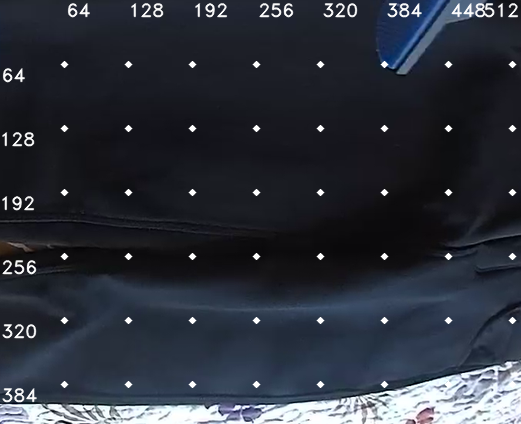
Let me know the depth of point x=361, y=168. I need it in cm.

30.4 centimeters

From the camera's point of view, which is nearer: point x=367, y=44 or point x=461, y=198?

point x=367, y=44

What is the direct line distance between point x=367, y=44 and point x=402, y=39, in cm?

17.0 centimeters

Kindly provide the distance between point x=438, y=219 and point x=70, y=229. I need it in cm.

24.8 centimeters

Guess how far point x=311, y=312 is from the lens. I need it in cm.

35.4 centimeters

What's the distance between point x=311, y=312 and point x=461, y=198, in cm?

13.9 centimeters

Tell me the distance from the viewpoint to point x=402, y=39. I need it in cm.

10.5 centimeters

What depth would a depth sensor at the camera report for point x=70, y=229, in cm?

28.0 centimeters

